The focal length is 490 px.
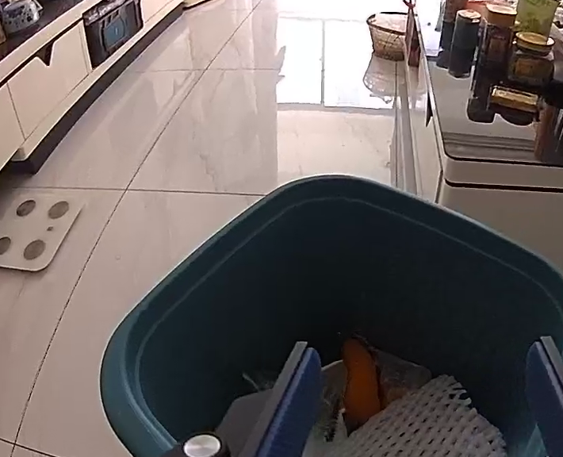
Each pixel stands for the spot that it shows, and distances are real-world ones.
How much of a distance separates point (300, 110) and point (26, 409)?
4.223 ft

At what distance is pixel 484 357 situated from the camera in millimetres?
279

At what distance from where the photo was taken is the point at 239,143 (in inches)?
61.34

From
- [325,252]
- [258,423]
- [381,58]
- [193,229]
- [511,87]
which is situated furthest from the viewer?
[381,58]

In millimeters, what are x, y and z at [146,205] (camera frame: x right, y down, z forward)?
(-389, -64, 1353)

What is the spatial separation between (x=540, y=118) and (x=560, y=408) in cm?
91.3

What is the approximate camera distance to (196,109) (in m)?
1.745

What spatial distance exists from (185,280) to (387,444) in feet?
0.490

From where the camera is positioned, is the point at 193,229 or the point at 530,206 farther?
the point at 193,229

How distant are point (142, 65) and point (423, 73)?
4.802 ft

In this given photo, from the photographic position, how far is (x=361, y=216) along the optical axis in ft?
0.947

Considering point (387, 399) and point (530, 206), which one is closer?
point (387, 399)

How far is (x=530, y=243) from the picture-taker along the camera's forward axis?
0.837 m

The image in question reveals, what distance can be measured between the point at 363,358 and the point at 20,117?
4.873 feet

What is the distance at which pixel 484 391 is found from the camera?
0.285 meters

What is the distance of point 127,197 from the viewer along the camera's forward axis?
1.389 metres

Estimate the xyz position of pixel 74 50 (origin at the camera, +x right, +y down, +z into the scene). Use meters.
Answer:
(-0.812, -0.635, 1.631)

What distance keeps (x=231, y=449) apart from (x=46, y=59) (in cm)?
173.4

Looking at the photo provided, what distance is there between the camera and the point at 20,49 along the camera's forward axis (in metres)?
1.331

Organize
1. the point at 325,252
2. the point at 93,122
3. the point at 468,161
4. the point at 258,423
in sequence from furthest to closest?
1. the point at 93,122
2. the point at 468,161
3. the point at 325,252
4. the point at 258,423

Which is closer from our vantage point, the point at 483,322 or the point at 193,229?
the point at 483,322

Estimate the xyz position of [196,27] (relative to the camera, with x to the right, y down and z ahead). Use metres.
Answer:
(-0.496, -1.026, 2.392)

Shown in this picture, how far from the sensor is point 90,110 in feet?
5.920
